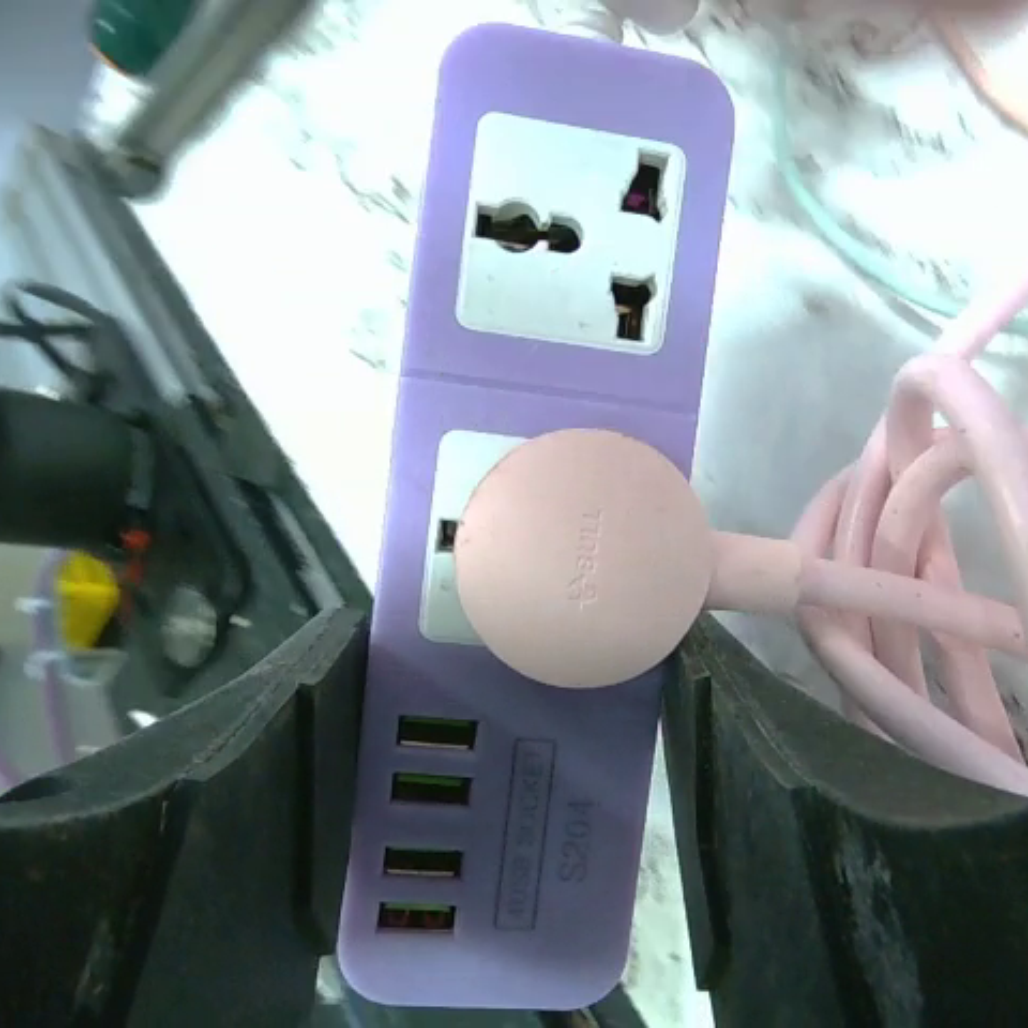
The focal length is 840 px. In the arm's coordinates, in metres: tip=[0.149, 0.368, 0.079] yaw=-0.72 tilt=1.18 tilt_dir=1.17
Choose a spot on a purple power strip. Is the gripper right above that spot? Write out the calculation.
Purple power strip: pixel (491, 894)
Going straight down, the gripper lands at: (517, 629)
Error right in the picture ≈ 0.002 m
Error up in the picture ≈ -0.042 m
Picture right, in the arm's axes = (cos(yaw), sin(yaw)) = (cos(-0.72), sin(-0.72)) = (0.752, -0.659)
Picture up, in the arm's axes = (-sin(yaw), cos(yaw)) = (0.659, 0.752)
Move = error right * picture right + error up * picture up = 0.002 * (0.752, -0.659) + (-0.042) * (0.659, 0.752) = (-0.026, -0.033) m
Target = tip + move = (0.149, 0.368) + (-0.026, -0.033) = (0.123, 0.335) m
Length of the move = sqrt((-0.026)^2 + (-0.033)^2) = 0.042 m
Lined up (within 0.02 m)? 0.042 >= 0.02, so no
